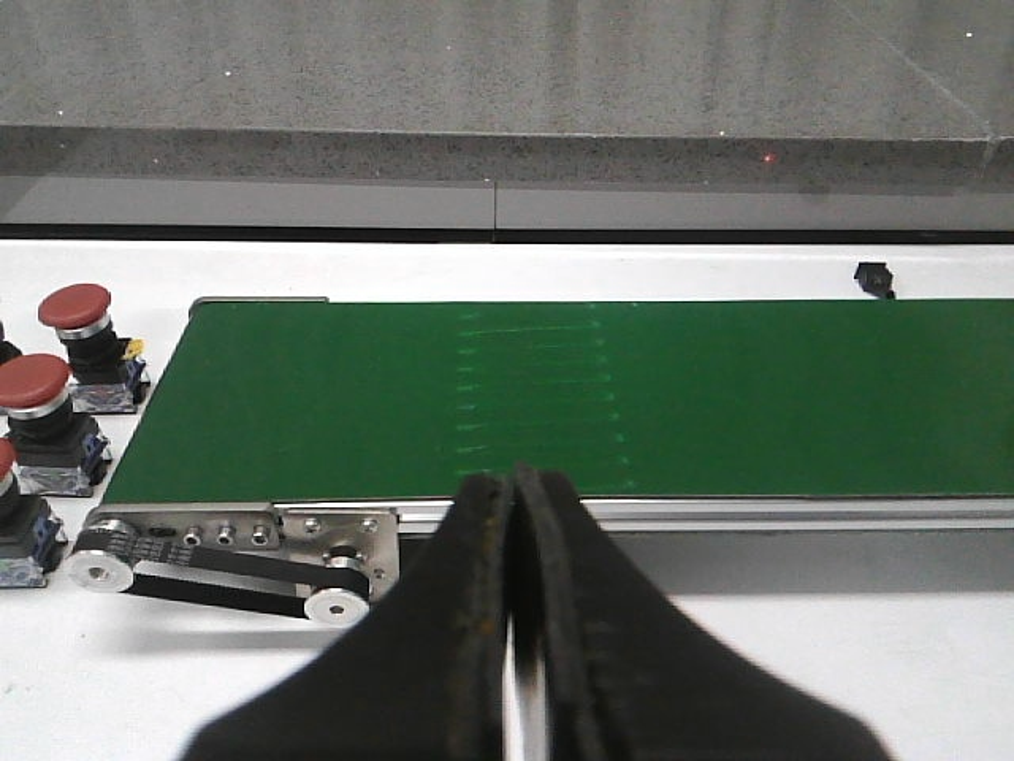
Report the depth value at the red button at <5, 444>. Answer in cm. 35.7 cm
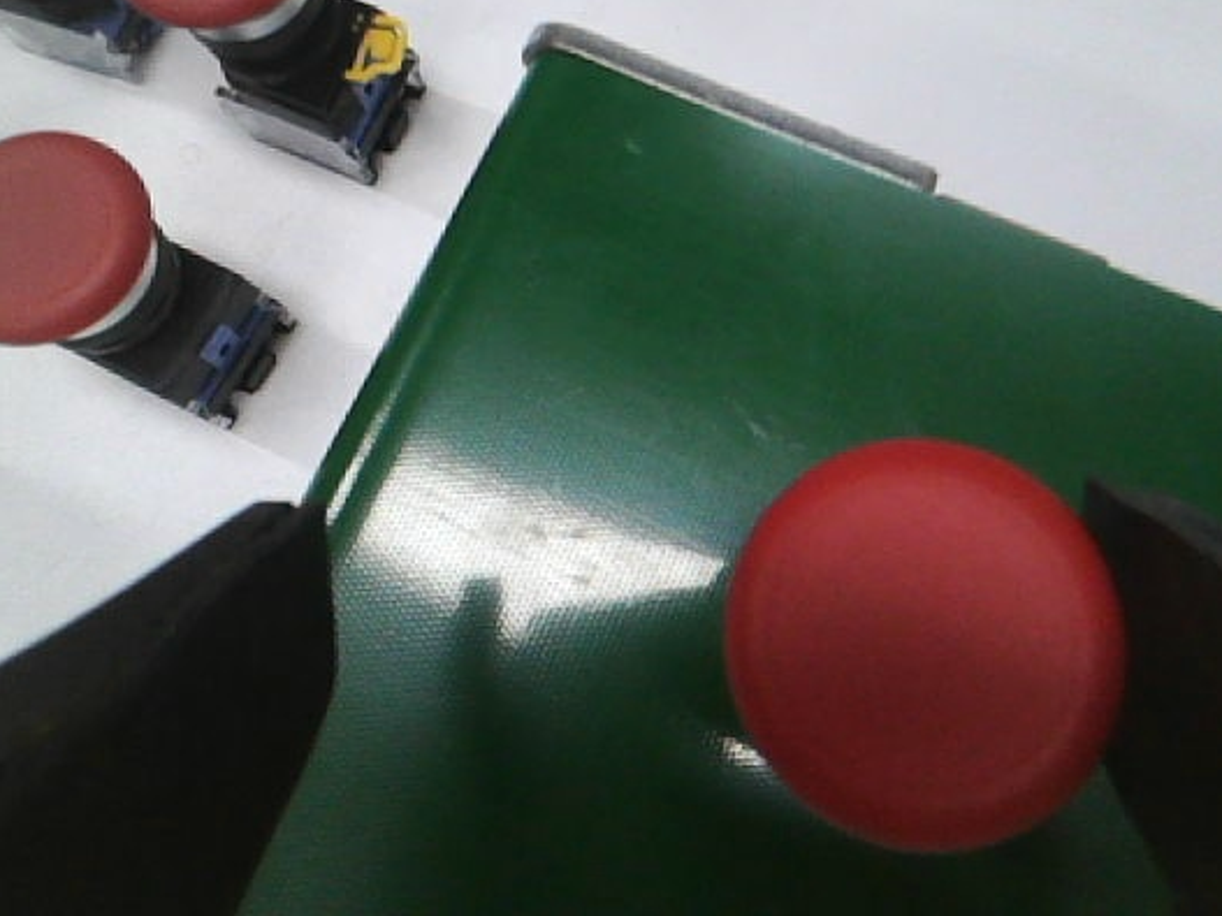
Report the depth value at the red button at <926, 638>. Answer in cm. 10.1 cm
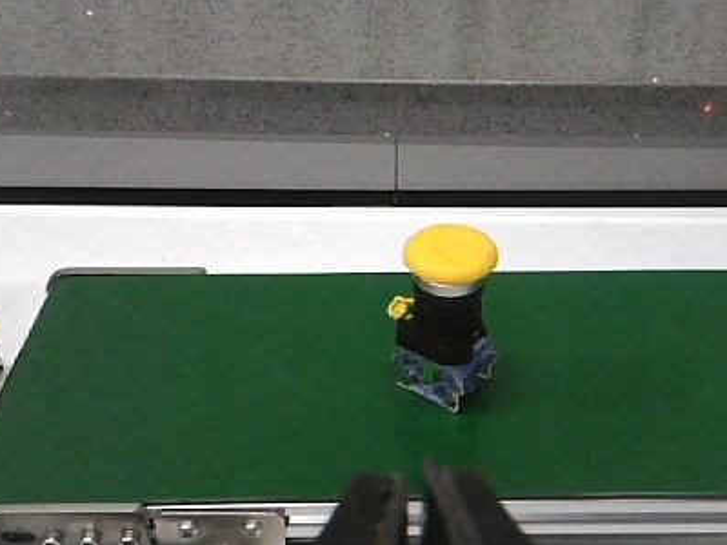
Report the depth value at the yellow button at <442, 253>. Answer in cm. 34.5 cm
